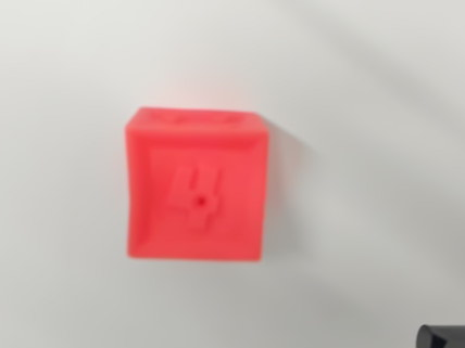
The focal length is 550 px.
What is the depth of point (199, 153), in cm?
20.7
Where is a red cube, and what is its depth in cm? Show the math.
Pixel: (196, 160)
Opposite edges: (130, 182), (265, 186)
Size in pixels = √((265 − 130)² + (186 − 182)²) = 135 px
True size ≈ 5.1 cm
Distance from the camera = focal length × true size / size in pixels = 550 × 5.1 / 135 = 20.8 cm
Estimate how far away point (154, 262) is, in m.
0.266
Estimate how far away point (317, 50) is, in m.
0.239
